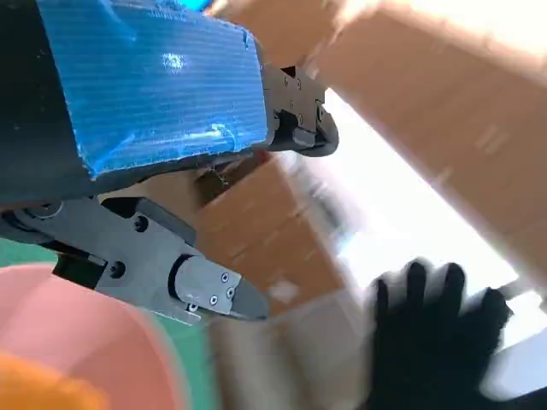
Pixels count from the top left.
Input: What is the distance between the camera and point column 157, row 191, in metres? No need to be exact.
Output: 2.3
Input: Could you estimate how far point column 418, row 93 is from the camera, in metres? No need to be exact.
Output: 2.3
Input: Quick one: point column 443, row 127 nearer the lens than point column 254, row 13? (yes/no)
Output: yes
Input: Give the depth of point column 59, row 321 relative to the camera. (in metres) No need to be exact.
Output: 0.3
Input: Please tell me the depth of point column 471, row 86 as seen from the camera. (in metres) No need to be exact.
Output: 2.1
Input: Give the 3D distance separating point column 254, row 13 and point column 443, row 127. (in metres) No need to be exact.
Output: 2.2
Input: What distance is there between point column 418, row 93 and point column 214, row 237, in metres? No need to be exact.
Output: 1.7
